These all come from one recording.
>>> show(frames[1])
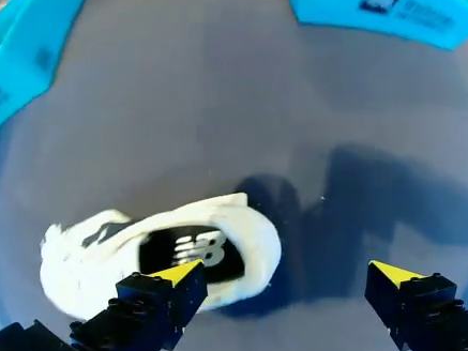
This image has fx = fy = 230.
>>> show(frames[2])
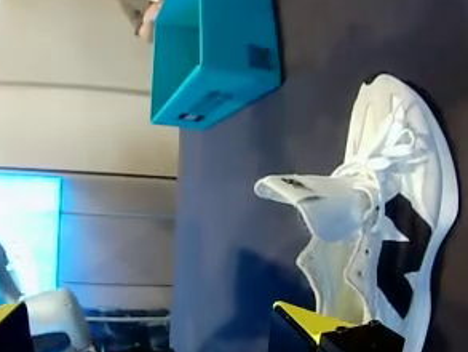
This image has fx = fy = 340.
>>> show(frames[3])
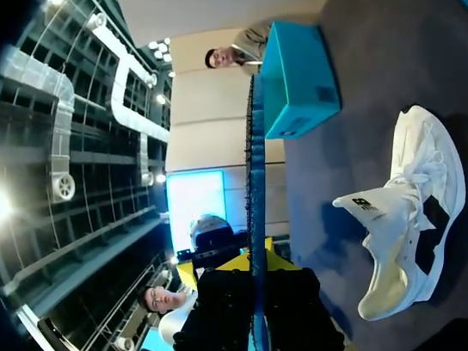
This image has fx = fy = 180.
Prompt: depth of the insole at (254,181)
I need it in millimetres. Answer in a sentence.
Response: The insole at (254,181) appears at a camera distance of 83 millimeters.

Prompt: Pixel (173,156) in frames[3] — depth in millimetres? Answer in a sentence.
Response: Pixel (173,156) in frames[3] is at a depth of 2117 millimeters.

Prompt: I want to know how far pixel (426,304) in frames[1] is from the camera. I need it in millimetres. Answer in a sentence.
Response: From where the picture was taken, pixel (426,304) in frames[1] is about 46 millimeters away.

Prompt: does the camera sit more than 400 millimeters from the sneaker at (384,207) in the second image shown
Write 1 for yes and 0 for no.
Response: 0

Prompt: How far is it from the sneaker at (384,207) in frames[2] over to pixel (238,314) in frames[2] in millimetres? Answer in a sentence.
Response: The 3D distance between the sneaker at (384,207) in frames[2] and pixel (238,314) in frames[2] comes to 451 millimeters.

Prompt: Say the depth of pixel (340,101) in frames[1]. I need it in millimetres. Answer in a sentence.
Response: The estimated depth of pixel (340,101) in frames[1] from the camera is 243 millimeters.

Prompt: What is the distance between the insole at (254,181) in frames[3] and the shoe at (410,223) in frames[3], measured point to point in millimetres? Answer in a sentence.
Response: Measured in 3D, the distance from the insole at (254,181) in frames[3] to the shoe at (410,223) in frames[3] is 170 millimeters.

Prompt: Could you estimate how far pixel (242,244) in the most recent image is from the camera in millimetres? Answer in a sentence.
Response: The distance from the camera to pixel (242,244) in the most recent image comes out to 274 millimeters.

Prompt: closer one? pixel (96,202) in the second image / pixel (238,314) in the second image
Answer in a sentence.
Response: In the depth comparison of pixel (96,202) in the second image and pixel (238,314) in the second image, the closer one is pixel (238,314) in the second image.

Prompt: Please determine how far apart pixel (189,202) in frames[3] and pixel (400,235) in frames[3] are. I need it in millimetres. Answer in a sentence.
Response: The 3D distance between pixel (189,202) in frames[3] and pixel (400,235) in frames[3] comes to 1912 millimeters.

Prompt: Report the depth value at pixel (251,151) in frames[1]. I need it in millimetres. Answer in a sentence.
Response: Pixel (251,151) in frames[1] lies at roughly 238 millimeters from the camera.

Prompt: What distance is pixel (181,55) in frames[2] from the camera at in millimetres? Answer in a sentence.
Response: The estimated depth of pixel (181,55) in frames[2] from the camera is 852 millimeters.

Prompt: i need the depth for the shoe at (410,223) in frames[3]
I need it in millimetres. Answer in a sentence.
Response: In camera coordinates, the shoe at (410,223) in frames[3] has a depth of 109 millimeters.

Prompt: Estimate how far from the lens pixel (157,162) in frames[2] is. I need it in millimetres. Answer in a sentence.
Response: Along the camera's viewing axis, pixel (157,162) in frames[2] is 2165 millimeters out.

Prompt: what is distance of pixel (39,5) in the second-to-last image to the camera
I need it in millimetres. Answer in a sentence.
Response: The z-distance from the camera to pixel (39,5) in the second-to-last image is 1996 millimeters.

